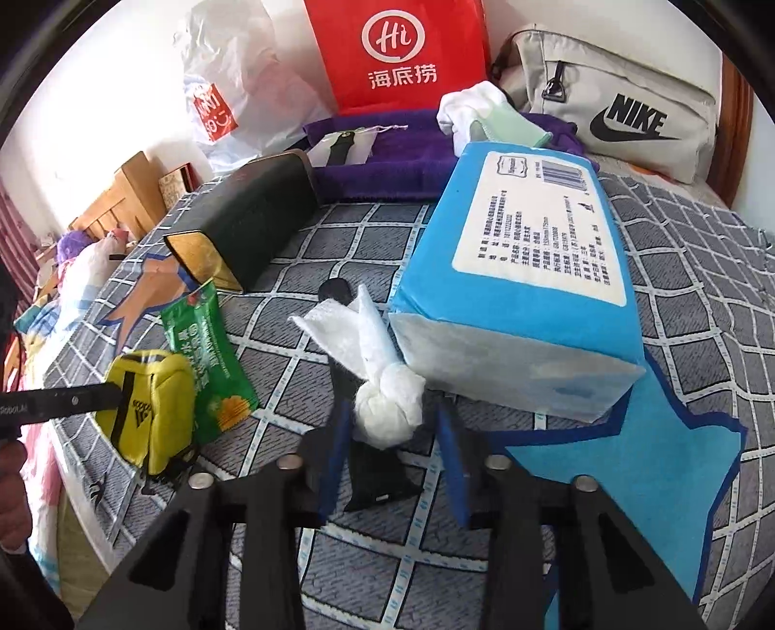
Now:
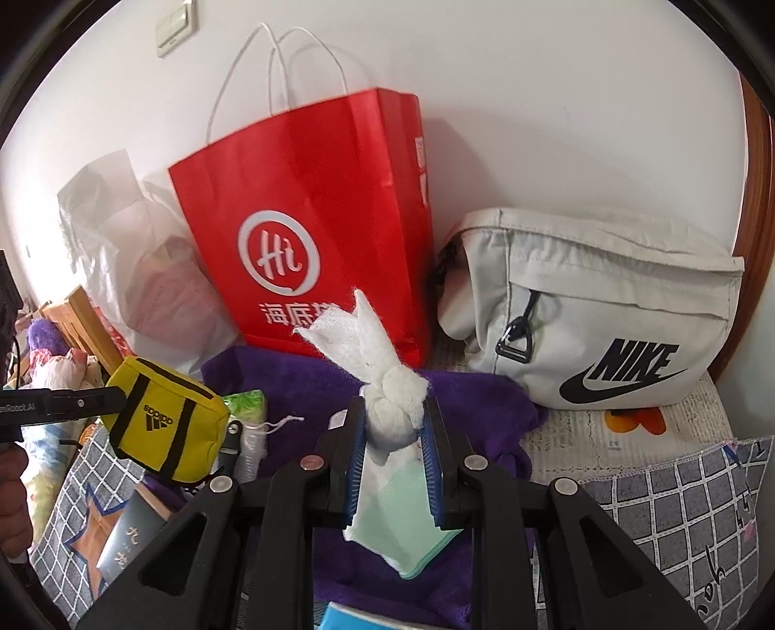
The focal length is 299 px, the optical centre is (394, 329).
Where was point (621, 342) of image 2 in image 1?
[622, 97]
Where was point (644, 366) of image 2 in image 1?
[645, 121]
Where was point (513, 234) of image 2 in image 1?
[543, 33]
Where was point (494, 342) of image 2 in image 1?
[540, 94]
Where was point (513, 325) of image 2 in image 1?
[551, 82]
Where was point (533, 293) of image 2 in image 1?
[559, 63]
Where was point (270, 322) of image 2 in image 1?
[373, 88]
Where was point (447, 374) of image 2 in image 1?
hidden
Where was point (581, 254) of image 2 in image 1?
[586, 47]
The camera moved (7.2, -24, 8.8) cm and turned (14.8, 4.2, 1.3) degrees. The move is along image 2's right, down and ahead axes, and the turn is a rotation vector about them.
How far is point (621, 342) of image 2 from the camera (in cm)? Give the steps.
Same point in image 1: (622, 97)
Lens distortion: too large to triangulate
Depth by eye ≈ 19.3 cm
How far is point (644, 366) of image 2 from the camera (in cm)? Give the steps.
Same point in image 1: (645, 121)
Lens distortion: too large to triangulate
Depth by eye ≈ 19.3 cm
